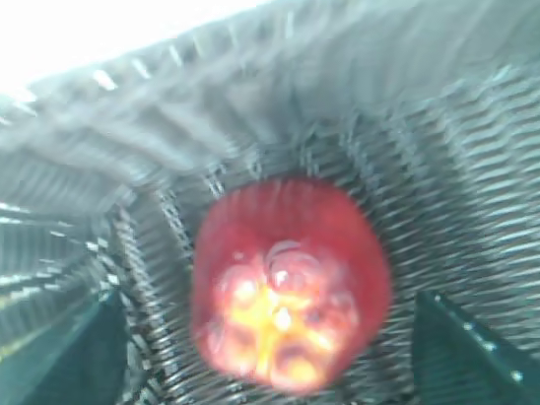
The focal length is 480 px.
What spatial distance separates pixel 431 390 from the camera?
111 millimetres

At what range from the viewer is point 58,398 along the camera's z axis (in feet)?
0.284

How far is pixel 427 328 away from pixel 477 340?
0.71 inches

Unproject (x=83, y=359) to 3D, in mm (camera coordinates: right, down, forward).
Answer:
(-37, 31, 96)

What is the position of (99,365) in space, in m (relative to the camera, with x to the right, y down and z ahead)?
(-0.037, 0.035, 0.104)

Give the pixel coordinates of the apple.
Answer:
(286, 285)

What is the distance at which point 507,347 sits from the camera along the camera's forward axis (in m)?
0.093

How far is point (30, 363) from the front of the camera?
0.276 feet

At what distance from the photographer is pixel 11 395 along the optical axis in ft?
0.242

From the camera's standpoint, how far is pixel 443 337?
0.336ft

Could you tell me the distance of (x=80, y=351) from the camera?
9.5cm

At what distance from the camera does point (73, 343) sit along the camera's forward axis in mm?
92
